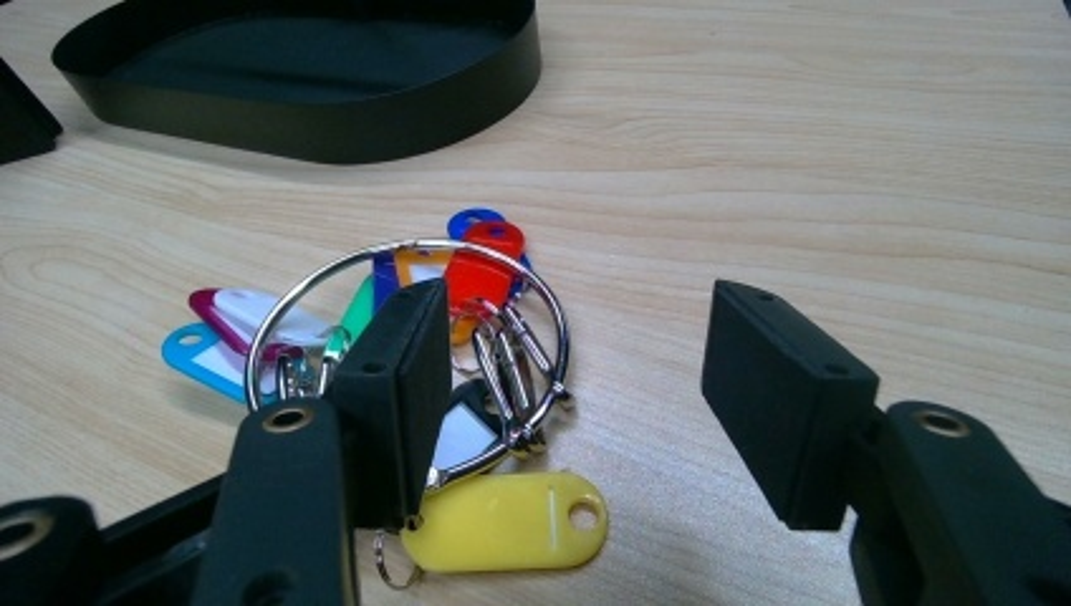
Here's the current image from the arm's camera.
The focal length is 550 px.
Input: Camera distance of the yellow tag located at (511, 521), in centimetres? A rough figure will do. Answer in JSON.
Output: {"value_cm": 13}
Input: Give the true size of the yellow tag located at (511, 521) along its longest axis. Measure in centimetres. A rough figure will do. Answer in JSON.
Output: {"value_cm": 4}
